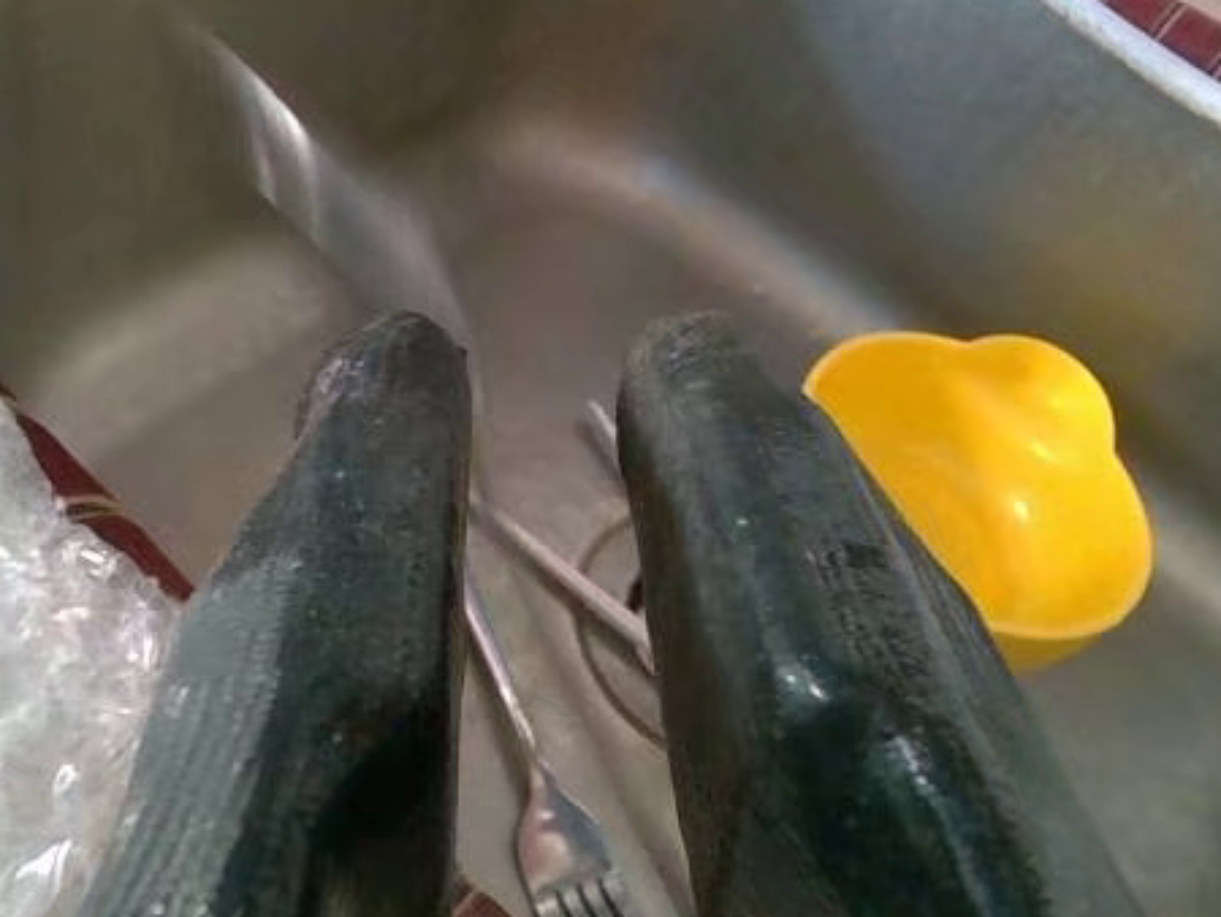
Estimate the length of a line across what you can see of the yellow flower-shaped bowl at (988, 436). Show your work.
True size ≈ 9.8 cm
Edges: (912, 334), (1123, 617)
Size in pixels = √((1123 − 912)² + (617 − 334)²) = 353 px
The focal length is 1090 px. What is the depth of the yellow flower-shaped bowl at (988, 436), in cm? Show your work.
Distance = focal length × true size / size in pixels = 1090 × 9.8 / 353 = 30.3 cm
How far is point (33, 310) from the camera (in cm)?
29.8
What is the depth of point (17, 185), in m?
0.266
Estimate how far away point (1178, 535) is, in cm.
34.3
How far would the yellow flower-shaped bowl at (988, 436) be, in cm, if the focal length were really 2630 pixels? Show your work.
Distance = focal length × true size / size in pixels = 2630 × 9.8 / 353 = 73.0 cm
